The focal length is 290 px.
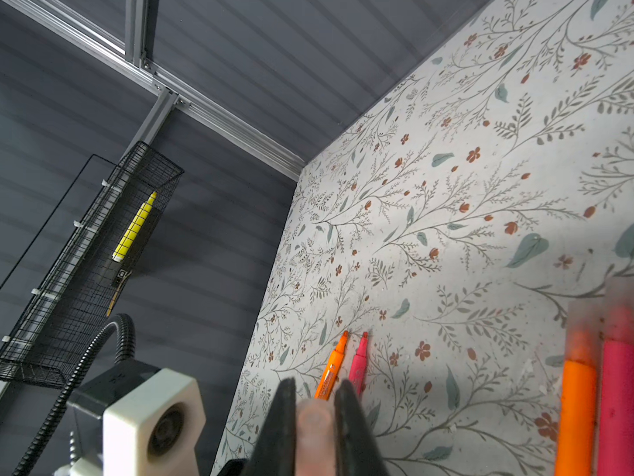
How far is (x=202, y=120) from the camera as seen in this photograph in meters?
0.748

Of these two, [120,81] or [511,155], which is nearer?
[511,155]

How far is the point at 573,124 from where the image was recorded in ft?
0.782

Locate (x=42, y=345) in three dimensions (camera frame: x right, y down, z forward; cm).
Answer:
(-46.7, 17.0, 50.3)

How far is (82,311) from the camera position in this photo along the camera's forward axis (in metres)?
0.543

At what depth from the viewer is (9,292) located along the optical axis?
50.0 cm

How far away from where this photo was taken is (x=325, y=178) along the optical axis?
0.654m

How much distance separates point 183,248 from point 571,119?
67.4 cm

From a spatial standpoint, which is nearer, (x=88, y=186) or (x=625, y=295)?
(x=625, y=295)

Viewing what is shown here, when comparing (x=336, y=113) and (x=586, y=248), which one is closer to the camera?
(x=586, y=248)

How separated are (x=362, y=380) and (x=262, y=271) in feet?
1.529

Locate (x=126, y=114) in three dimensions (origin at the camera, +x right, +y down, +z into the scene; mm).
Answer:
(-432, -263, 658)

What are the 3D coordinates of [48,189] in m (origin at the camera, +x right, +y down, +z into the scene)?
(-0.513, -0.087, 0.558)

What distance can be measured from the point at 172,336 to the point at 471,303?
0.578 meters

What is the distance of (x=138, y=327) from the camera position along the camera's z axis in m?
0.586

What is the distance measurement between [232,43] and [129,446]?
666 millimetres

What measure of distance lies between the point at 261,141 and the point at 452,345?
703 mm

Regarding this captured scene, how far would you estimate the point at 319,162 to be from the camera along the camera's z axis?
2.374ft

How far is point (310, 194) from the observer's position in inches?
27.07

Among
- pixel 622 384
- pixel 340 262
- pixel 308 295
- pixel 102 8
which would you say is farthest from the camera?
pixel 102 8

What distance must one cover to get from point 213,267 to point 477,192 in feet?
1.877

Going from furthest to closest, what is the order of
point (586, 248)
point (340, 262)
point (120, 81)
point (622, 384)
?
point (120, 81), point (340, 262), point (586, 248), point (622, 384)

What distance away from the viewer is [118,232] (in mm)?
595
